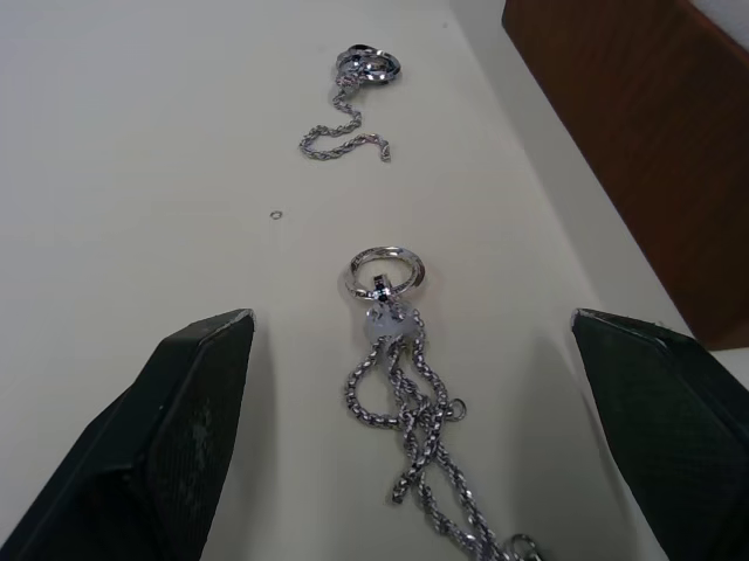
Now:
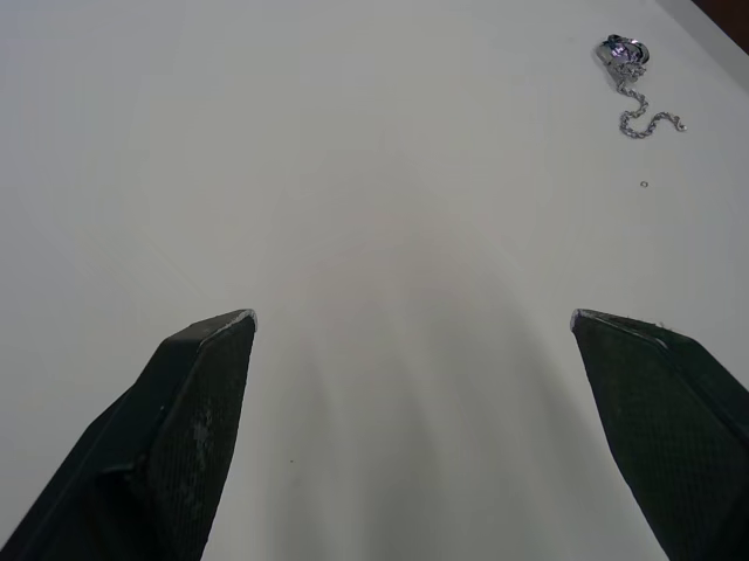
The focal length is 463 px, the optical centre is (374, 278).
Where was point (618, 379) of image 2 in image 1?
on the gripper
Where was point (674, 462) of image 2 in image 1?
on the gripper
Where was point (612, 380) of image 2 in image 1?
on the gripper
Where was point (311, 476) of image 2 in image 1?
out of view
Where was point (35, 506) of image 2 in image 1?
on the gripper
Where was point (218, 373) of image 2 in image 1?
on the gripper
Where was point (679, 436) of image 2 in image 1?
on the gripper
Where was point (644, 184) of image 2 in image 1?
[282, 216]
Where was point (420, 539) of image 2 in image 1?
out of view
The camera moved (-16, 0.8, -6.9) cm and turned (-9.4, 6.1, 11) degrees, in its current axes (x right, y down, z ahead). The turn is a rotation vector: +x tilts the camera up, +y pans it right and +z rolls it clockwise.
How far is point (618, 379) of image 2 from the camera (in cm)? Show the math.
In image 1: it moves with the camera, so can't triangulate
Depth ≈ 8.2 cm
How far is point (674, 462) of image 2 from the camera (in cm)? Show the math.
In image 1: it moves with the camera, so can't triangulate
Depth ≈ 6.7 cm
